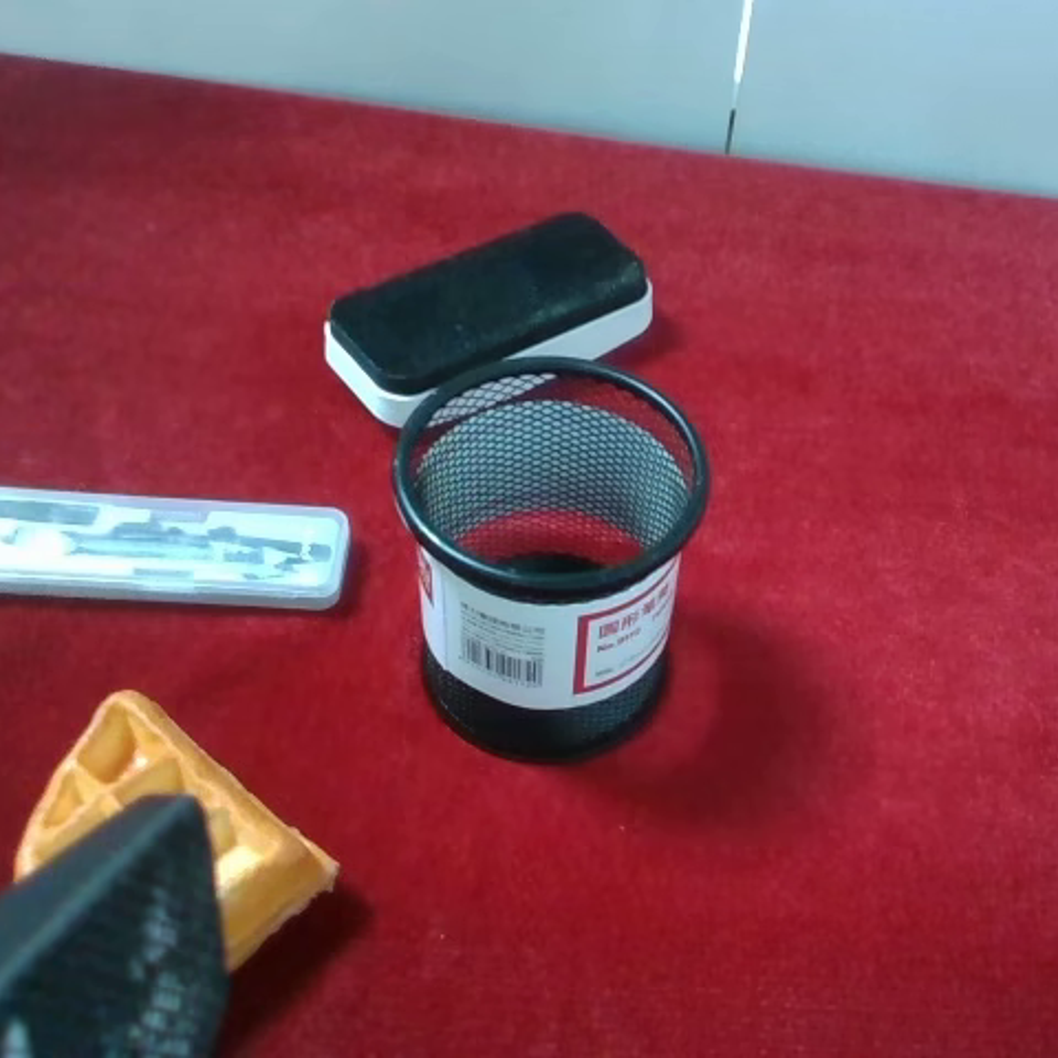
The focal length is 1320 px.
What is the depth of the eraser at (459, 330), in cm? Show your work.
Real size ≈ 12.9 cm
Edges: (338, 376), (641, 262)
Apparent size = sqrt((641 - 338)^2 + (376 - 262)^2) = 324 px
Depth = focal length * real size / apparent size = 1320 * 12.9 / 324 = 52.6 cm
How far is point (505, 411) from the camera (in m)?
0.40
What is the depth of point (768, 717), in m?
0.44
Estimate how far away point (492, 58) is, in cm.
64.2
